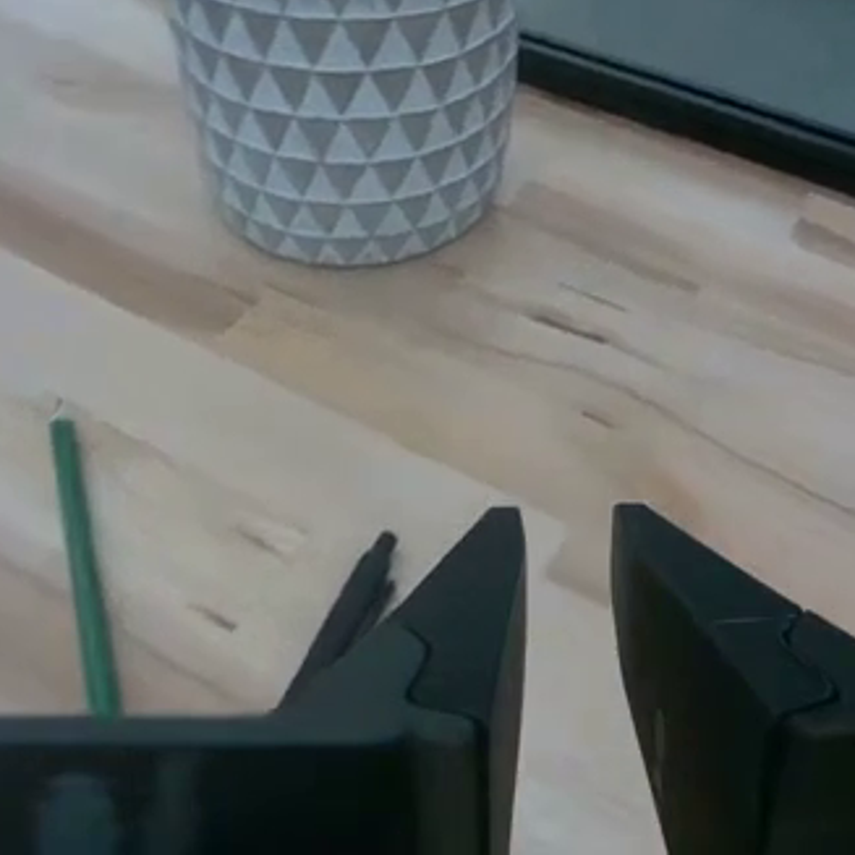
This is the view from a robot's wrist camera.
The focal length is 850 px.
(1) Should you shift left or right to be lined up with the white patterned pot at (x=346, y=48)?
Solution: left
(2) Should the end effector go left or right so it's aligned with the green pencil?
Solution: left
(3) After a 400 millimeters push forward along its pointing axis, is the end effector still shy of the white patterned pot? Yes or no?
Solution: no
